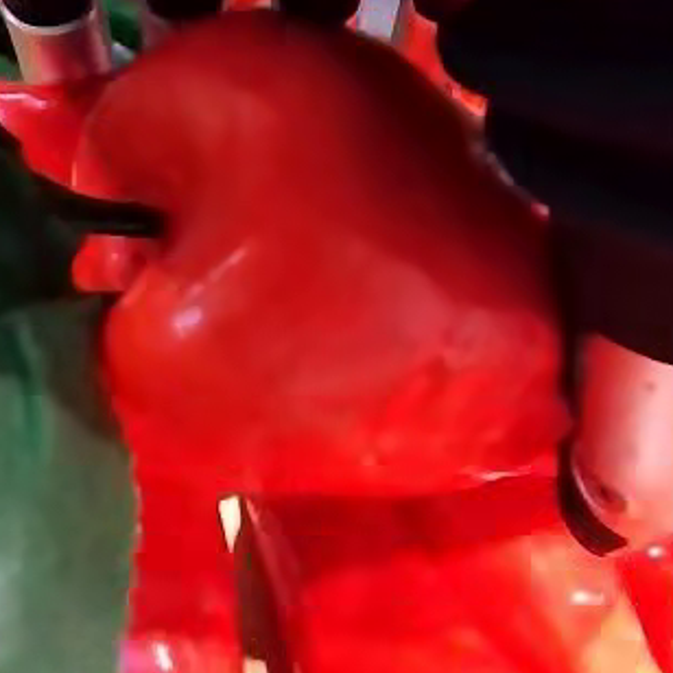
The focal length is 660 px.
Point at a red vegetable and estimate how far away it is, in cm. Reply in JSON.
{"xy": [335, 322], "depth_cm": 7.4}
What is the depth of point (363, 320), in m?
0.074
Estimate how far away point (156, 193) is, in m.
0.079
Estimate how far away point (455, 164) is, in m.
0.074
